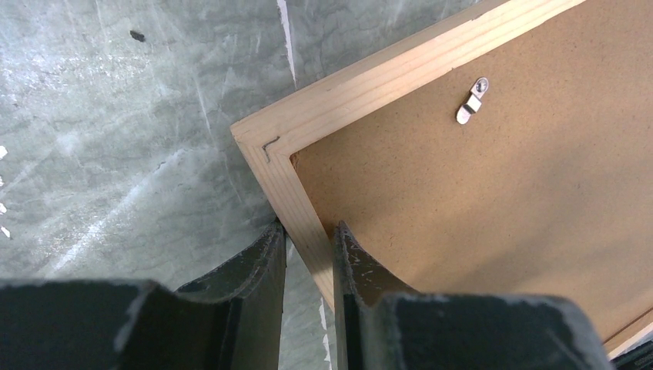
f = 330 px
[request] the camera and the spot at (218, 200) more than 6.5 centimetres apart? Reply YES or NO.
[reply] YES
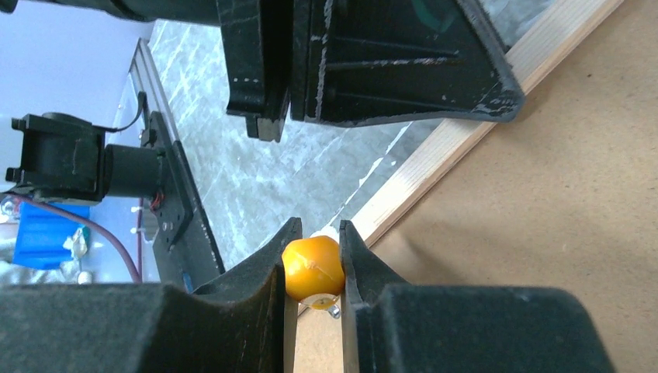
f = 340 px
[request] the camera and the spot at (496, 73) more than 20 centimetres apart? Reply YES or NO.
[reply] NO
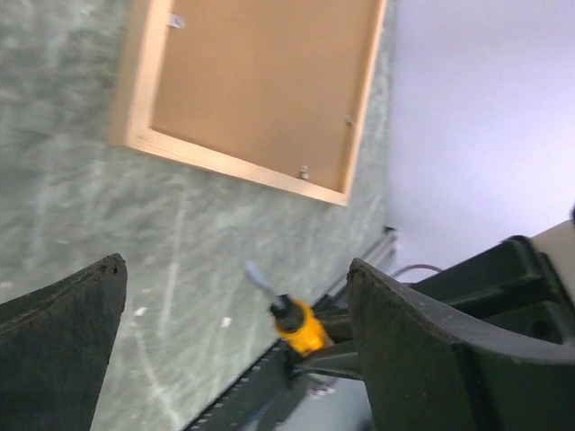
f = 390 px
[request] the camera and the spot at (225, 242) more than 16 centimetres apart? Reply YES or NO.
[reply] YES
